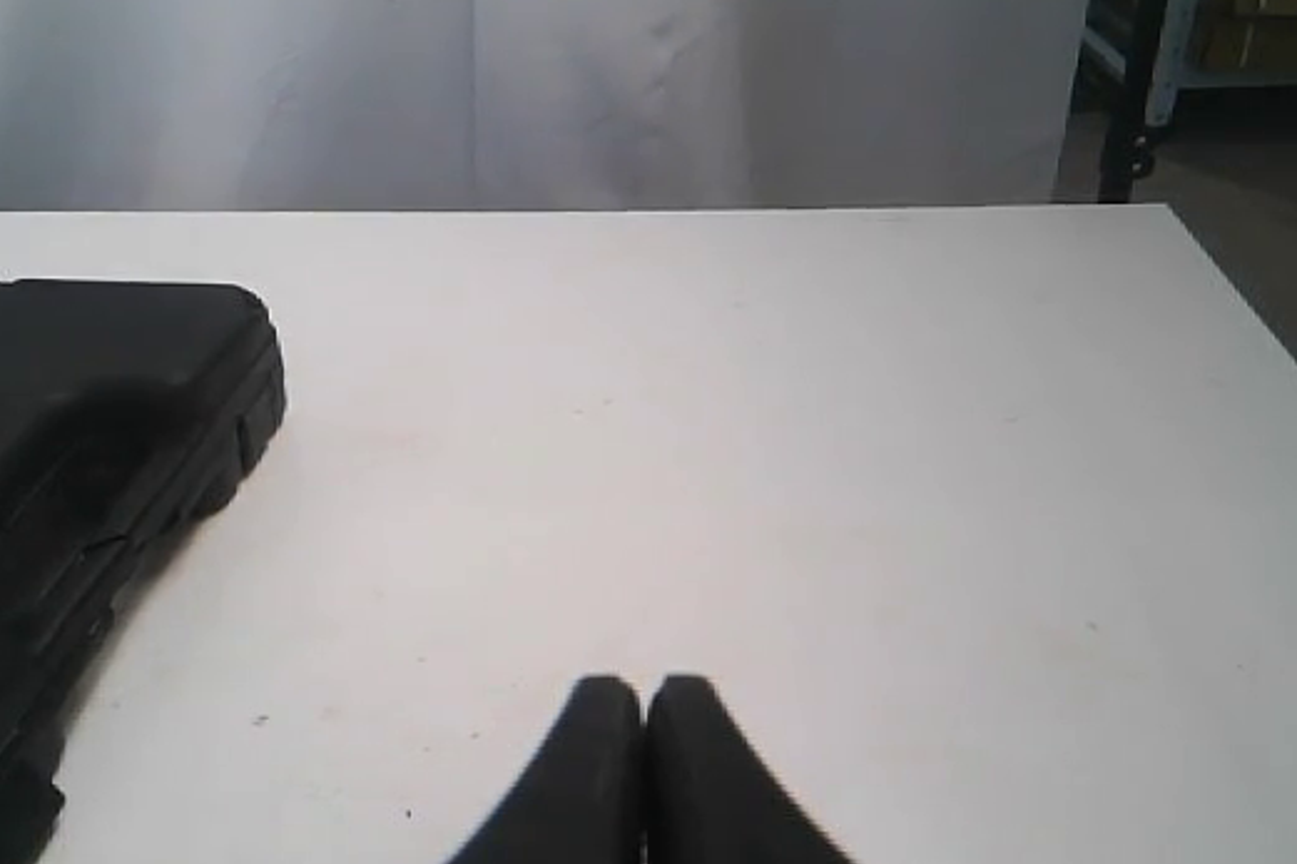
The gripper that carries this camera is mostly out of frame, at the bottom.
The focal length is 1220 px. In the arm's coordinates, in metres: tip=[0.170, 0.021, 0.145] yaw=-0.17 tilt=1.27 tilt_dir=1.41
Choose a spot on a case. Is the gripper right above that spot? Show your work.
Case: pixel (8, 521)
Where the gripper would land: below the picture
Offset right in the picture: about -0.188 m
Offset up in the picture: about 0.218 m
Picture right, in the arm's axes = (cos(yaw), sin(yaw)) = (cos(-0.17), sin(-0.17)) = (0.986, -0.169)
Picture up, in the arm's axes = (-sin(yaw), cos(yaw)) = (0.169, 0.986)
Move = offset right * picture right + offset up * picture up = -0.188 * (0.986, -0.169) + 0.218 * (0.169, 0.986) = (-0.149, 0.247) m
Target = tip + move = (0.170, 0.021) + (-0.149, 0.247) = (0.021, 0.268) m
Length of the move = sqrt((-0.149)^2 + 0.247^2) = 0.288 m
Lined up (within 0.02 m)? 0.288 >= 0.02, so no
